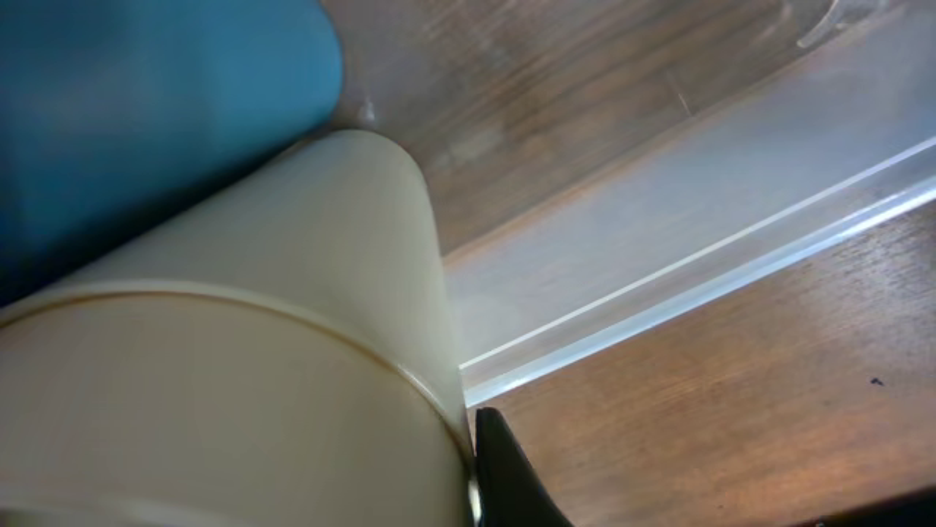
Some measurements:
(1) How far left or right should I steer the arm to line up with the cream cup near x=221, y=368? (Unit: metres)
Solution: left by 0.032 m
